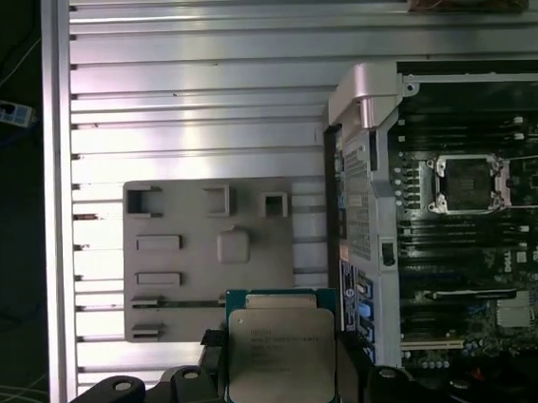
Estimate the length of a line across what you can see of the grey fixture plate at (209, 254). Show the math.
Physical size: about 21.6 cm
Edge pixels: (123, 262), (292, 258)
Size in the image = sqrt((292 - 123)^2 + (262 - 258)^2) = 169 px
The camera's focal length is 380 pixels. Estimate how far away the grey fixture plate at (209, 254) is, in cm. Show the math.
Depth = focal length * physical size / size in the image = 380 * 21.6 / 169 = 48.6 cm
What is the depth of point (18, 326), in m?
1.287
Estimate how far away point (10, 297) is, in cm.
128.4
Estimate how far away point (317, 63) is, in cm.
49.8
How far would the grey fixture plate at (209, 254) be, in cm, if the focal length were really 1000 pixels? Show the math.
Depth = focal length * physical size / size in the image = 1000 * 21.6 / 169 = 127.8 cm
